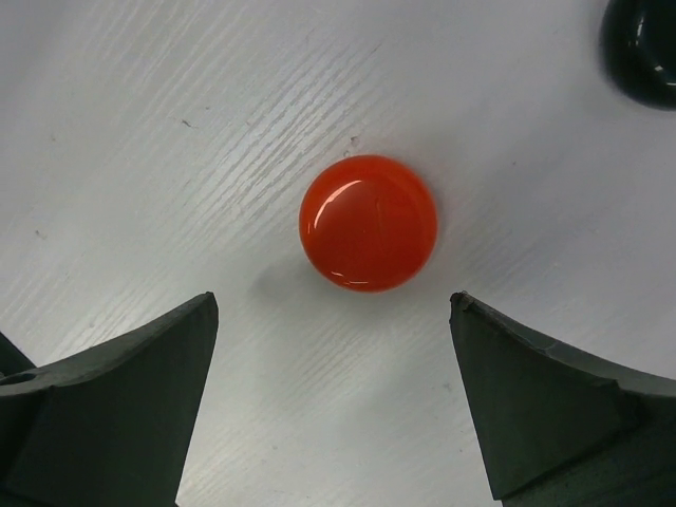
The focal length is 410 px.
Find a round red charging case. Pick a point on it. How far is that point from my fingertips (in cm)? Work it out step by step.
Where the fingertips would meet: at (332, 301), depth ≈ 14.9 cm
Round red charging case: at (367, 223), depth ≈ 14.0 cm
Ahead = object depth - fingertip depth = 14.0 - 14.9 = -0.9 cm
Right of the fingertips ≈ 1.2 cm
Down from the fingertips ≈ -2.7 cm
Total distance = √(ahead² + right² + down²) = √((-0.9)² + 1.2² + (-2.7)²) = 3.1 cm
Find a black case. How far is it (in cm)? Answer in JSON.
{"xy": [642, 48], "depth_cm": 11.5}
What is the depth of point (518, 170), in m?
0.145
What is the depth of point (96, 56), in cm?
16.1
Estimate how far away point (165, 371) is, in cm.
10.4
